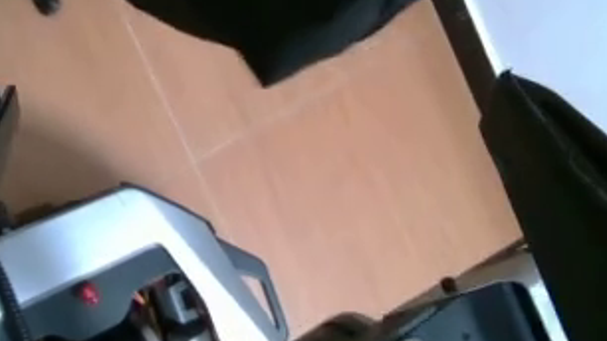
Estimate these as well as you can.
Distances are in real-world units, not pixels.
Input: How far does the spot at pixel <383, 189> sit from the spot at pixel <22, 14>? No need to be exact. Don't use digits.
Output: eight hundred ninety-eight millimetres
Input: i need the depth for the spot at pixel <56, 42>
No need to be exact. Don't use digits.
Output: one thousand one hundred fifty-one millimetres
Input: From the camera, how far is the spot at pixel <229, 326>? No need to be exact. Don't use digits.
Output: one thousand thirty millimetres
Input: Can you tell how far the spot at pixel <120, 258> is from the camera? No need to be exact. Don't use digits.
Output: nine hundred forty-four millimetres
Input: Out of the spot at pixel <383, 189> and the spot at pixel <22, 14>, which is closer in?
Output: the spot at pixel <22, 14>
